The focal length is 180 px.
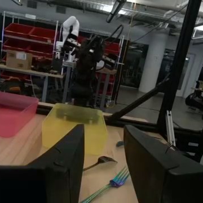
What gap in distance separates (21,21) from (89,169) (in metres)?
4.474

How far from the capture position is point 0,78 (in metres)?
3.197

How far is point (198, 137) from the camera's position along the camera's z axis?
831mm

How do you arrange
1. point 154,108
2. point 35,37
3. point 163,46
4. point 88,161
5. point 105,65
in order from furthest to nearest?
point 163,46
point 154,108
point 35,37
point 105,65
point 88,161

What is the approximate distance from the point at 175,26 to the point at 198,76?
145.9cm

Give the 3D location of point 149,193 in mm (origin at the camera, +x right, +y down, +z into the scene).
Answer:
(20, 38, 75)

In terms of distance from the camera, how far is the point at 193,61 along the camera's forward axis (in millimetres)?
4914

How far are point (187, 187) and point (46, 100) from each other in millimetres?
3152

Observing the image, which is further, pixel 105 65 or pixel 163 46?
pixel 163 46

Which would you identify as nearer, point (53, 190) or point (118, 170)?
point (53, 190)

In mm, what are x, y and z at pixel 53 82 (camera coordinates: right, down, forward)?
(-841, -331, 3174)

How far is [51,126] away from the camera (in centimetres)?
49.0

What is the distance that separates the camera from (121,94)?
4.498 m

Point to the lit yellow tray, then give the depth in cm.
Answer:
[92,134], 49.6 cm

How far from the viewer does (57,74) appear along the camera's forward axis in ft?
9.361

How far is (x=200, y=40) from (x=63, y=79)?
3.940 m

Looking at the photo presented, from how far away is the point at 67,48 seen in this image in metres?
0.581

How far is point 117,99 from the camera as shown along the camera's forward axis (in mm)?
4119
